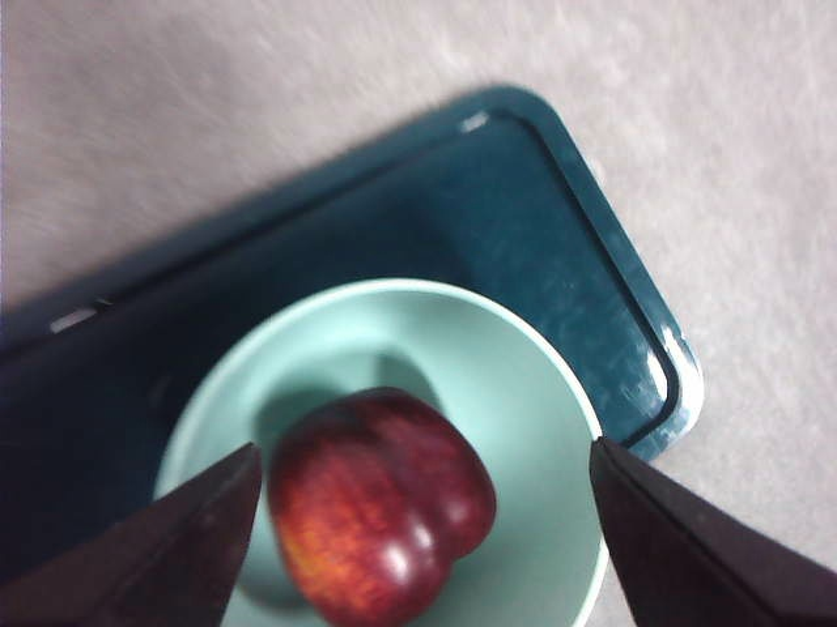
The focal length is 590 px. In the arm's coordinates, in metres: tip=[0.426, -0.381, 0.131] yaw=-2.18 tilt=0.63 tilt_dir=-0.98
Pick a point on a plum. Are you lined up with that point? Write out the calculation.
Plum: pixel (381, 503)
Spot straight below the gripper: (391, 455)
Offset right in the picture ≈ -0.004 m
Offset up in the picture ≈ -0.012 m
Picture right, in the arm's axes = (cos(yaw), sin(yaw)) = (cos(-2.18), sin(-2.18)) = (-0.572, -0.820)
Picture up, in the arm's axes = (-sin(yaw), cos(yaw)) = (0.820, -0.572)
Move = offset right · picture right + offset up · picture up = -0.004 · (-0.572, -0.820) + (-0.012) · (0.820, -0.572) = (-0.008, 0.010) m
Target = tip + move = (0.426, -0.381) + (-0.008, 0.010) = (0.418, -0.371) m
Distance to move = √((-0.008)² + 0.010²) = 0.013 m
Lined up (within 0.02 m)? 0.013 < 0.02, so yes
